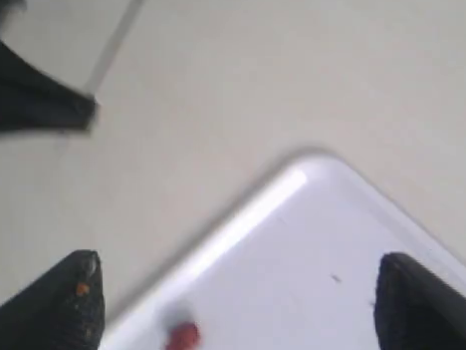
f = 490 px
(1) Straight-line distance, gripper fingertips to the tray date near [182, 339]? Use mm.
Solution: ~237 millimeters
